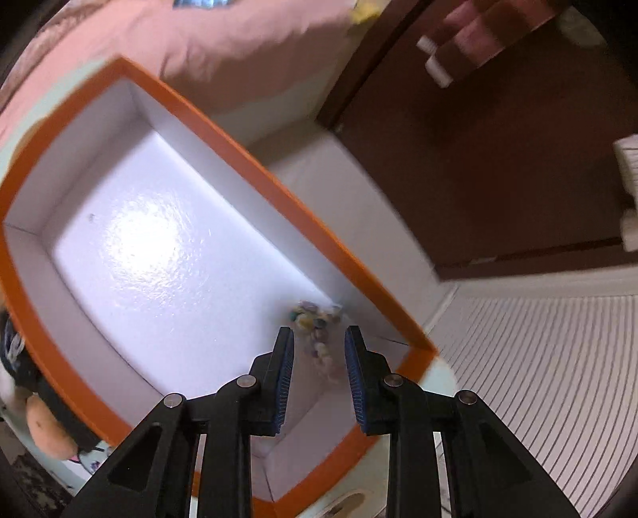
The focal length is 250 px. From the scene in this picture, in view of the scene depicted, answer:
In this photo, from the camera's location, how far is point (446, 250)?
78.1 centimetres

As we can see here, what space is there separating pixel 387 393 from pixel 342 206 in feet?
2.682

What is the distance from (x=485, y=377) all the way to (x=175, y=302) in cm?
63.0

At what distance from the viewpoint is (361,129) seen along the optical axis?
70.0cm

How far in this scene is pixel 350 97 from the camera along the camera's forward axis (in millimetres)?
625

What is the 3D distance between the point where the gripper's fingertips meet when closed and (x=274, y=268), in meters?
0.053

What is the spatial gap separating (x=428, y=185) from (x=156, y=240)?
0.727m

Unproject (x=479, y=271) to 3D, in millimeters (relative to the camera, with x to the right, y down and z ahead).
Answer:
(537, 8, 695)

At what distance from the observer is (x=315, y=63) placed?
1.508ft

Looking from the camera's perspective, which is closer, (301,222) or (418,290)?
(301,222)

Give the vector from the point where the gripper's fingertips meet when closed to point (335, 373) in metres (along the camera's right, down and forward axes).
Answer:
(0.011, 0.036, 0.030)

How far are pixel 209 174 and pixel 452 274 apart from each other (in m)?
0.893

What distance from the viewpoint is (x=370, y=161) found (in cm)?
78.2

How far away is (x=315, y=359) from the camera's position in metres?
0.155

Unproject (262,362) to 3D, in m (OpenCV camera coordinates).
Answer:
(-0.021, 0.036, 0.087)

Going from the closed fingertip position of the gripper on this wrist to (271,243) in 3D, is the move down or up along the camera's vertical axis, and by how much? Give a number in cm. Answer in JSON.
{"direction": "up", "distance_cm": 5.3}

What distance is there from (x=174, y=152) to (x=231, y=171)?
0.070 metres

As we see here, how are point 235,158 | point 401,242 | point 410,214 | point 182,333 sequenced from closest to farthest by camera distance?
point 235,158 < point 182,333 < point 410,214 < point 401,242

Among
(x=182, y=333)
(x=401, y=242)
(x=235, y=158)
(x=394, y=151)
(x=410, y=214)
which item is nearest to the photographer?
(x=235, y=158)

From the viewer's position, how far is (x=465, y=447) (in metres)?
0.044

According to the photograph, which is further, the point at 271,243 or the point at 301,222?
the point at 271,243

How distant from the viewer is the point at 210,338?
5.36 inches

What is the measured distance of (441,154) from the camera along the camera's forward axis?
0.546 metres

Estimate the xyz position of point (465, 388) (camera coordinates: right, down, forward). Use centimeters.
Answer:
(36.1, 29.3, 46.9)

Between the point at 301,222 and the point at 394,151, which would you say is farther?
the point at 394,151

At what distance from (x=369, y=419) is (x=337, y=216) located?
2.638 feet

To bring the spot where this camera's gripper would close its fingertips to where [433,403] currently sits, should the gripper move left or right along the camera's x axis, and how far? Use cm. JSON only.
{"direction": "right", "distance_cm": 3.5}
